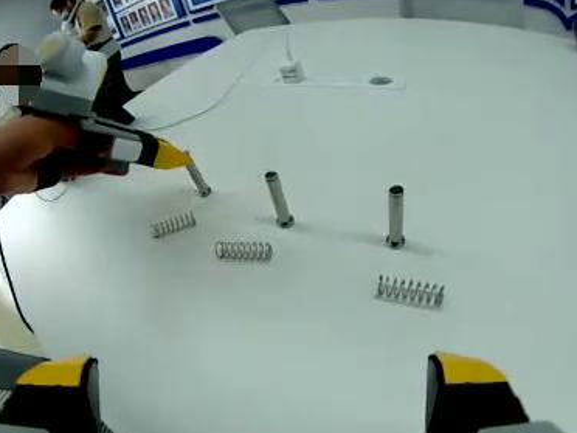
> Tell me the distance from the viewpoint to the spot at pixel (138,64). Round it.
323 centimetres
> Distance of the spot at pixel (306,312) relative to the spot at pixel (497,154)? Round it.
28 centimetres
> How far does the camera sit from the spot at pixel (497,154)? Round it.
32 centimetres
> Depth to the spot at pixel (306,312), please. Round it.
24 centimetres
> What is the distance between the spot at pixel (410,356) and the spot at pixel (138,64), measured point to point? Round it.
400 centimetres
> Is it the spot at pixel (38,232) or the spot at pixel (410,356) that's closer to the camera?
the spot at pixel (410,356)
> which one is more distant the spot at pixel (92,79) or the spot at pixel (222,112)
the spot at pixel (222,112)
